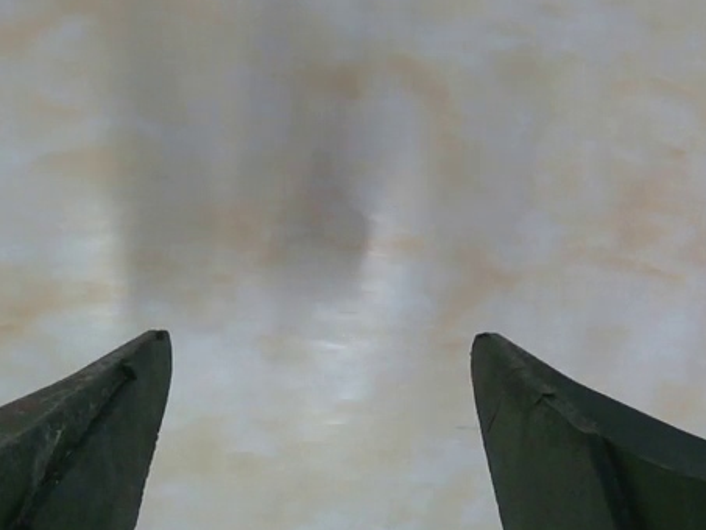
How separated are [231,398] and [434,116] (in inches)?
4.64

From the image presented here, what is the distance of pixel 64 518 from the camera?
8.8 cm

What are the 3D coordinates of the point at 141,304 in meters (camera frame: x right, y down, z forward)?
(-0.069, 0.013, 0.196)

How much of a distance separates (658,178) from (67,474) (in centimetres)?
21.4

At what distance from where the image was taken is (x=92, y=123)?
17.8 centimetres

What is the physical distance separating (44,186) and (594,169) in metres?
0.183

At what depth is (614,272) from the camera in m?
0.231

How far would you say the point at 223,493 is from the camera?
22.2cm

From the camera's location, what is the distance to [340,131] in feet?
0.638

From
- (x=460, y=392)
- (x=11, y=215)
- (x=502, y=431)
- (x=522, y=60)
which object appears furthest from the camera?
(x=460, y=392)

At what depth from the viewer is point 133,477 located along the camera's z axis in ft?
0.390

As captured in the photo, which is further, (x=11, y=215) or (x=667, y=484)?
(x=11, y=215)

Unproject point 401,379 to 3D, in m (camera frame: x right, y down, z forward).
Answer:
(0.018, 0.042, 0.224)

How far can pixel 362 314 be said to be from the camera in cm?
21.4

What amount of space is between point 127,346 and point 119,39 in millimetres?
97

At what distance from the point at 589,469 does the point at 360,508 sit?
169 millimetres

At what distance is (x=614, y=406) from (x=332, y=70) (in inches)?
5.18

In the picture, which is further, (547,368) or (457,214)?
(457,214)

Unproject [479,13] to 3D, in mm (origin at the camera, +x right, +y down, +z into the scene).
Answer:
(40, -80, 194)

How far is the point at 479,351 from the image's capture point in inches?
5.56

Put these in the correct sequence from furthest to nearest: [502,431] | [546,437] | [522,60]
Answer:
[522,60] → [502,431] → [546,437]

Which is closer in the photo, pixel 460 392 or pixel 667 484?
pixel 667 484

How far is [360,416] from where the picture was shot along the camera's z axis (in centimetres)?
22.5
